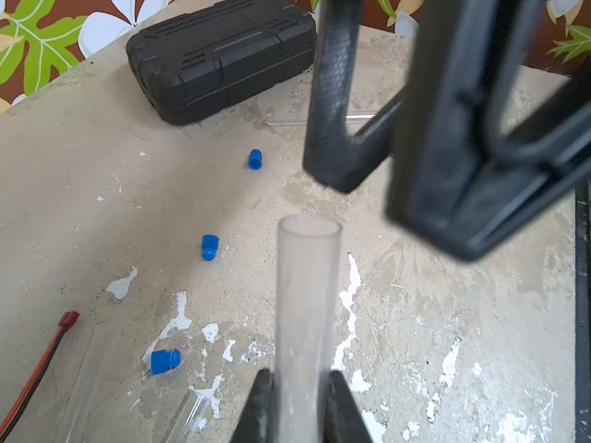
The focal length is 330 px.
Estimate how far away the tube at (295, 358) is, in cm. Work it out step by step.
Physical span ≈ 1.4 cm
Edges: (276, 357), (330, 360)
Span in the image = sqrt((330 - 276)^2 + (360 - 357)^2) = 54 px
Depth = focal length * physical span / span in the image = 330 * 1.4 / 54 = 8.6 cm
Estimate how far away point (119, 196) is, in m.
0.37
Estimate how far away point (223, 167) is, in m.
0.39
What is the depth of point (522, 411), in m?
0.25
